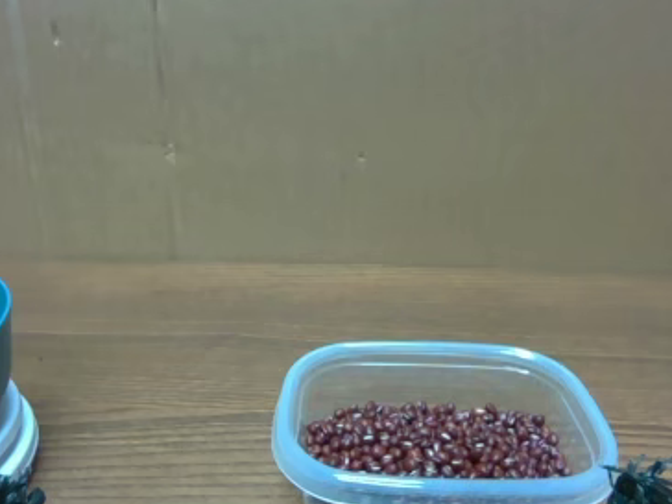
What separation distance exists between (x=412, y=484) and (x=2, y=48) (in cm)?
55.8

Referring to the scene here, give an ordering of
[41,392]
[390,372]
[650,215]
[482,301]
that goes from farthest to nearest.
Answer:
[650,215] > [482,301] > [41,392] > [390,372]

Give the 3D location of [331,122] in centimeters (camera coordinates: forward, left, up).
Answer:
(58.8, 0.5, 12.5)

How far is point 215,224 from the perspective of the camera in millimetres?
631

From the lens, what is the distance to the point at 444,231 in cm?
62.7

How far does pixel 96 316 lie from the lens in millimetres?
524

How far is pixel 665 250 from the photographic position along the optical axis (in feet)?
2.063

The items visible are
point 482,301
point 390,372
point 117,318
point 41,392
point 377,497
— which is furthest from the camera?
point 482,301

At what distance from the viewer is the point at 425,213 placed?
62.0 centimetres

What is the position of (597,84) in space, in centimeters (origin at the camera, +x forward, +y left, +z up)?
(56.8, -24.1, 15.5)

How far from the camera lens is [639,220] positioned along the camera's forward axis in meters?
0.617

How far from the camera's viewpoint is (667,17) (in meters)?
0.544

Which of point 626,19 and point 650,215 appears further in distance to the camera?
point 650,215

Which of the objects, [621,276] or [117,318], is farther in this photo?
[621,276]

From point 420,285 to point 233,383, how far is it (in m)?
0.236

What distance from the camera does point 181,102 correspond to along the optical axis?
1.919ft

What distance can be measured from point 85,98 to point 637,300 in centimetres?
56.7

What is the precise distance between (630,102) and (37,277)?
602 mm

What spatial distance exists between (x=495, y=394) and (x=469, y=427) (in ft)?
0.108

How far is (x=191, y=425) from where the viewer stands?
38.8 centimetres

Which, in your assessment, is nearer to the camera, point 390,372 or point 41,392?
point 390,372

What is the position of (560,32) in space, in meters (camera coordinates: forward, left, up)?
(0.551, -0.201, 0.196)

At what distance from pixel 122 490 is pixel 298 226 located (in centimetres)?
34.8
